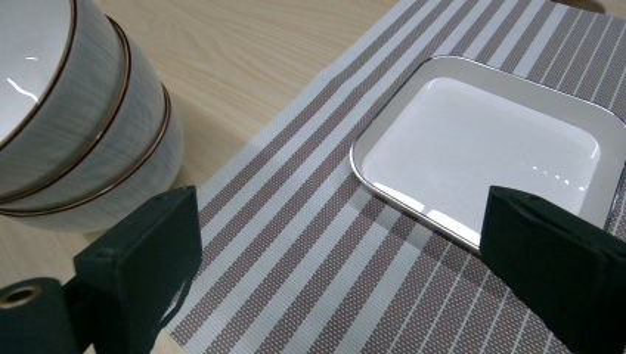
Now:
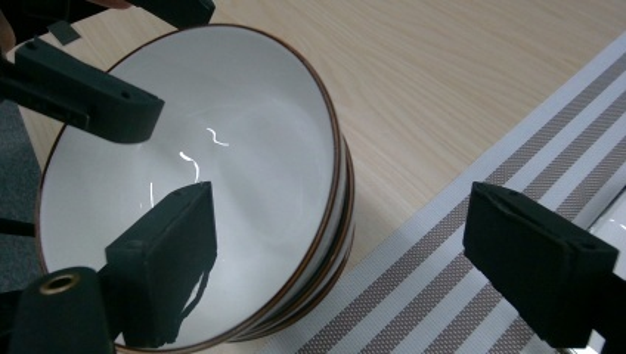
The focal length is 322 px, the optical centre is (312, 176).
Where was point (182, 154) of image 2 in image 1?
[15, 89]
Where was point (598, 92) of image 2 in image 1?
[411, 16]
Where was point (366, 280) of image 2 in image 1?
[221, 183]
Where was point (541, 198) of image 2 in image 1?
[364, 96]
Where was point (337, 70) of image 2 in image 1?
[199, 37]
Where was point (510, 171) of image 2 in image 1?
[340, 83]
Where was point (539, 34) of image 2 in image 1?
out of view
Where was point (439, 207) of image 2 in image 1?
[282, 119]
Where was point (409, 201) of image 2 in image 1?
[258, 120]
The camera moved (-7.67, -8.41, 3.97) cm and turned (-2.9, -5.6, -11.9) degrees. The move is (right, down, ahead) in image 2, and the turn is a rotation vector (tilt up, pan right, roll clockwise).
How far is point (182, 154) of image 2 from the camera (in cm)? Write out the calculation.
In image 1: (15, 89)
Lens distortion: small
Without the rotation = (15, 89) rotated by (2.9, 5.6, 11.9) degrees = (87, 26)
Shift in y = 26 − 154 = -128 px
Pixels from centre = 26 − 176 = -150 px
Depth = (focal length × move down − pixels from centre × move ahead) ÷ shift = (322 × (-8.41) − (-150) × 3.97) ÷ (-128) = (-2708.02 − (-595.5)) ÷ (-128) = -2112.52 ÷ (-128) = 16.5 cm
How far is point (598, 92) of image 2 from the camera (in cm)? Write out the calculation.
In image 1: (411, 16)
Lens distortion: small
Without the rotation = (411, 16) rotated by (2.9, 5.6, 11.9) degrees = (485, 17)
Shift in x = 485 − 598 = -113 px
Pixels from centre = 485 − 312 = 173 px
Depth = (focal length × move right − pixels from centre × move ahead) ÷ shift = (322 × (-7.67) − 173 × 3.97) ÷ (-113) = (-2469.74 − 686.81) ÷ (-113) = -3156.55 ÷ (-113) = 27.9 cm
